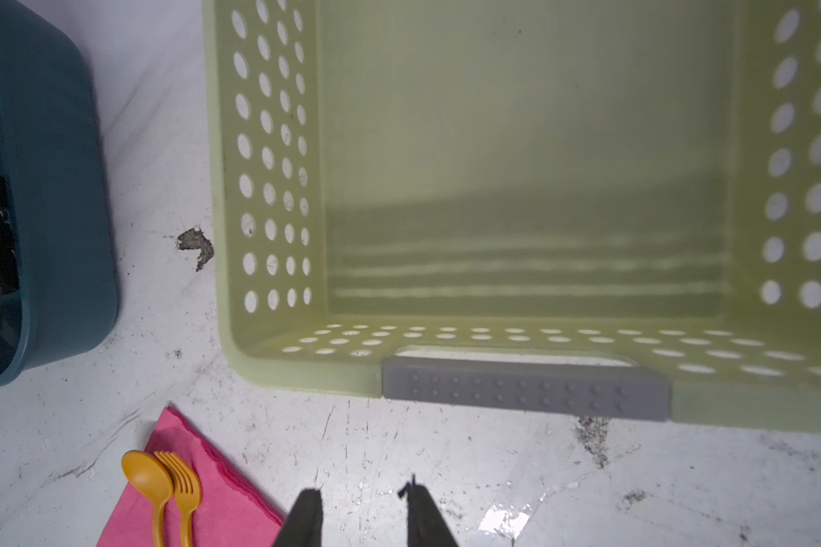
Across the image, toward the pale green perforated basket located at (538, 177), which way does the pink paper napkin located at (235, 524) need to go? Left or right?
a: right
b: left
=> a: right
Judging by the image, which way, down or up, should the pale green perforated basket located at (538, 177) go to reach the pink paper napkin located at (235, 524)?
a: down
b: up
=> a: down
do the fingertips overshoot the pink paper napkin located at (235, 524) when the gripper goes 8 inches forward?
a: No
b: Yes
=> b: Yes
